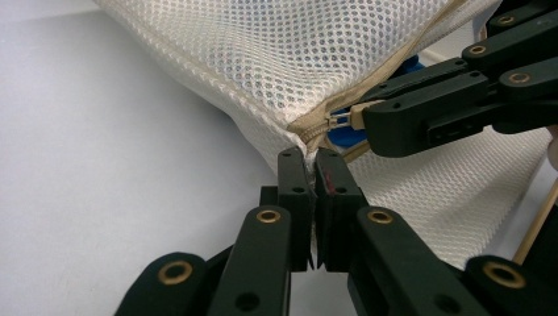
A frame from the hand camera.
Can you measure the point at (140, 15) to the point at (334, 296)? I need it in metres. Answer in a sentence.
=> A straight line from the point at (140, 15) to the point at (334, 296) would be 0.171 metres long.
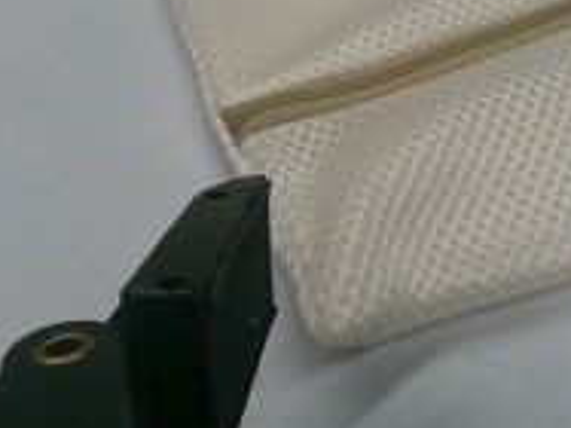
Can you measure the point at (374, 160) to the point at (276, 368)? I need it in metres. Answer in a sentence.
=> A straight line from the point at (374, 160) to the point at (276, 368) would be 0.058 metres long.
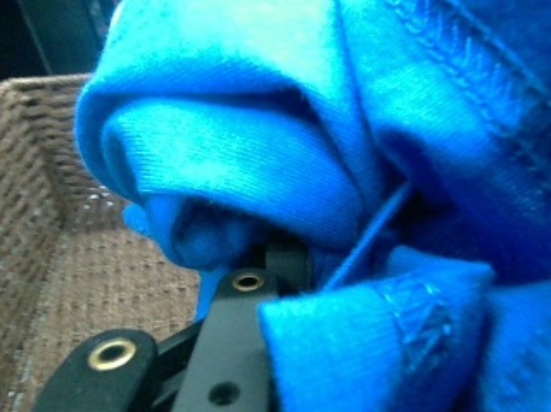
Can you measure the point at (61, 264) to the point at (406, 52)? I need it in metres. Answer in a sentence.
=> A straight line from the point at (61, 264) to the point at (406, 52) would be 0.305 metres long.
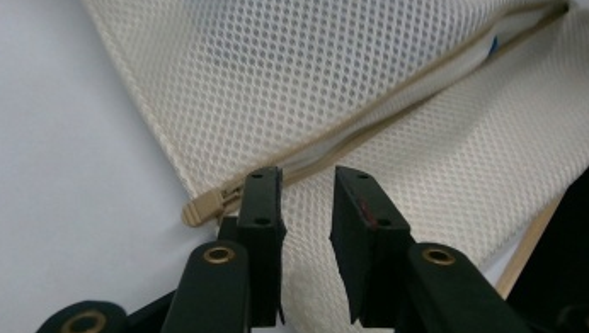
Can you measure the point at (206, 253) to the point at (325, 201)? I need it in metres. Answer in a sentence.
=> A straight line from the point at (206, 253) to the point at (325, 201) would be 0.099 metres long.
